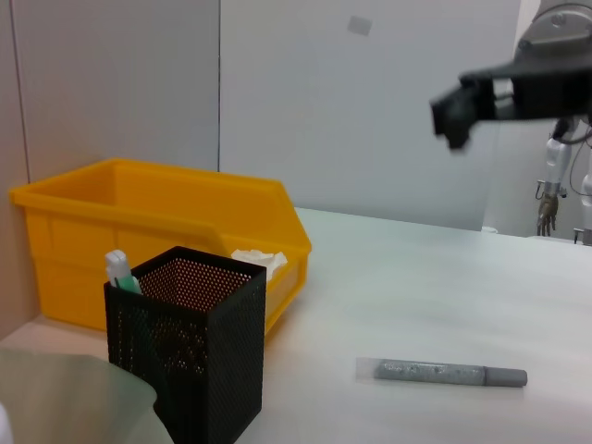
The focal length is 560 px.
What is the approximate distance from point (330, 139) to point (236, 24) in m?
0.208

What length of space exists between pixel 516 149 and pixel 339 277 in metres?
1.968

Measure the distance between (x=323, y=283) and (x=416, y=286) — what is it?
10.0cm

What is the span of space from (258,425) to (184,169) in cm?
26.5

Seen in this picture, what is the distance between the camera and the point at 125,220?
1.399 feet

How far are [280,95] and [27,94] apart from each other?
41.4 centimetres

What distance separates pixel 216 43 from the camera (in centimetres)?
80.6

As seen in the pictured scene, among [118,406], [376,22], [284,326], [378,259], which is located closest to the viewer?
[118,406]

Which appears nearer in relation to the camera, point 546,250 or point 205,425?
point 205,425

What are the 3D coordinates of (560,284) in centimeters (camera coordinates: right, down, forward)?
(29.8, 6.7, 62.7)

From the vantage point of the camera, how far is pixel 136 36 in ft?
1.971

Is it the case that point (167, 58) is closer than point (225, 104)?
Yes

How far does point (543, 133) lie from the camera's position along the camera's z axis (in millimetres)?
2280

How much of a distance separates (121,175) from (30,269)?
129mm

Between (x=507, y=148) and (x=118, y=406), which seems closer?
(x=118, y=406)

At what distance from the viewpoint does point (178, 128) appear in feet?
2.369

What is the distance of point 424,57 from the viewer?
756 millimetres

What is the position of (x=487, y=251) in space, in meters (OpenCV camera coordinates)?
(0.248, 0.034, 0.711)

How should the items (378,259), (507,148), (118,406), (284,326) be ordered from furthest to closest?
(507,148)
(378,259)
(284,326)
(118,406)

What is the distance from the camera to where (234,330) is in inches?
13.14

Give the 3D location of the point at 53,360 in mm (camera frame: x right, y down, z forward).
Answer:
(-149, 86, 358)

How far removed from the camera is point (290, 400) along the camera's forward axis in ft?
1.349

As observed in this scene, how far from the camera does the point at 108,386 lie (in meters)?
0.334
